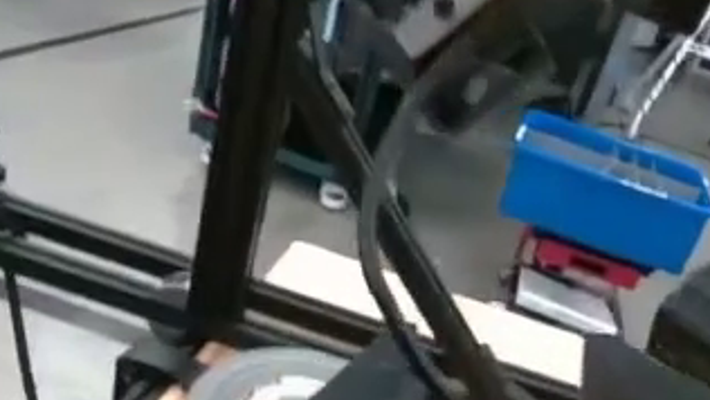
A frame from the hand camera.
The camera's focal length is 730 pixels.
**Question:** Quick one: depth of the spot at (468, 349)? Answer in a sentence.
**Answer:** The camera sees the spot at (468, 349) at a depth of 20.1 inches.

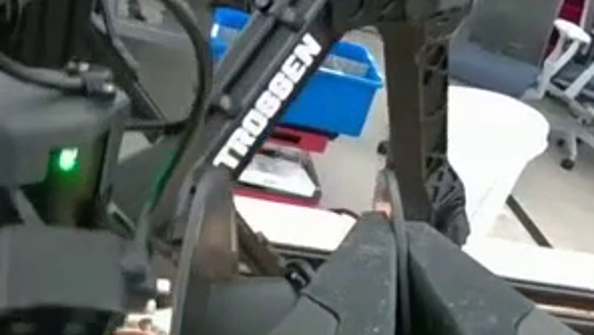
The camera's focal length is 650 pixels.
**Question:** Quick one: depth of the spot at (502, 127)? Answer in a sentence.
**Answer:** The camera sees the spot at (502, 127) at a depth of 72.5 inches.

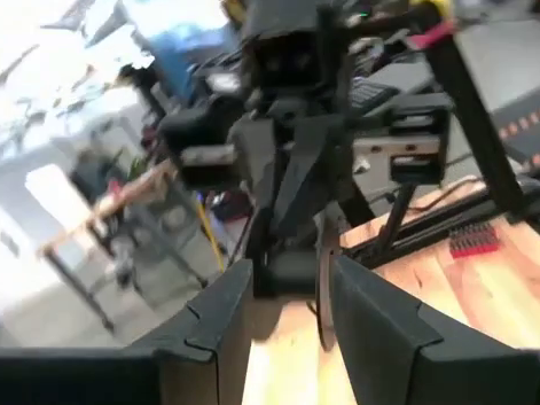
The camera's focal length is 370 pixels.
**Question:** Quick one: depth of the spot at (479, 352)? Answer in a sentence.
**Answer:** The camera sees the spot at (479, 352) at a depth of 2.2 inches.

